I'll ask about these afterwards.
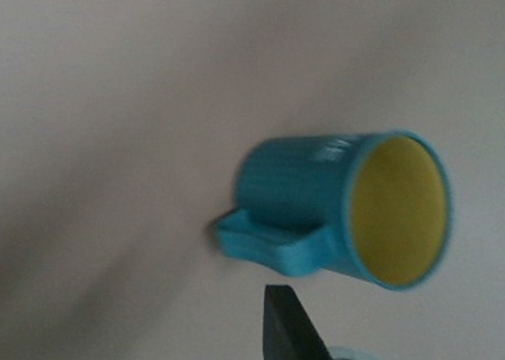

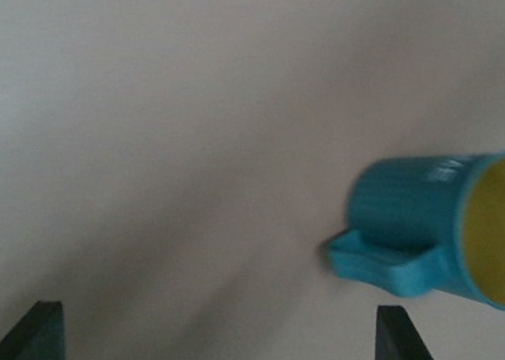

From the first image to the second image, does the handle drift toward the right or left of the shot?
Right.

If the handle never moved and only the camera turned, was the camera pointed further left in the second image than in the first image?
Yes.

